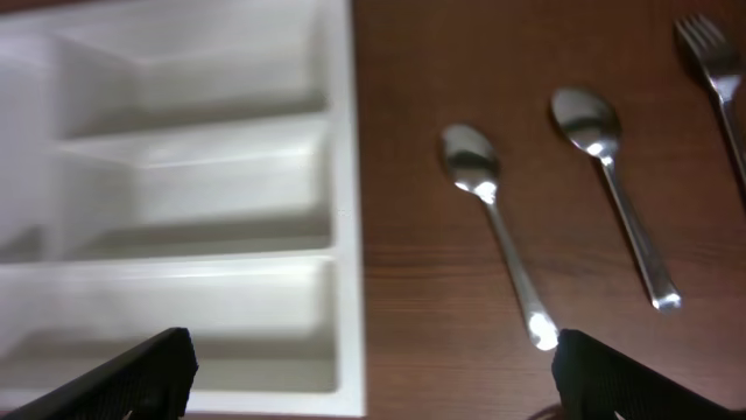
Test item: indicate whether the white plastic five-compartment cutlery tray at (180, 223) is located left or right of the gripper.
left
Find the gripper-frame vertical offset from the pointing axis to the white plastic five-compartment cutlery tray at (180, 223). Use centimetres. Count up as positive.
-8.5
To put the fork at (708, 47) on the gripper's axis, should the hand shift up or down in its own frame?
up
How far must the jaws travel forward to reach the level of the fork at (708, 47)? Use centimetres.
24.5
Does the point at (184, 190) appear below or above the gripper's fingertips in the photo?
above
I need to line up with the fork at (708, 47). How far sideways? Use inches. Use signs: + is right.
+10.2
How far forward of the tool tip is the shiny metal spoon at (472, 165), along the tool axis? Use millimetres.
227
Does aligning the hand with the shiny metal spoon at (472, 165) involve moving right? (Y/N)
Y
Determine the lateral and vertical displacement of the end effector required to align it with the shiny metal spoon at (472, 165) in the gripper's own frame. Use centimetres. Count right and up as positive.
(+8.3, -2.5)
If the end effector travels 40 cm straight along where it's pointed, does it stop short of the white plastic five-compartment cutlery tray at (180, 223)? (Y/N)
N
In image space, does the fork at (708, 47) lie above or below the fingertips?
above
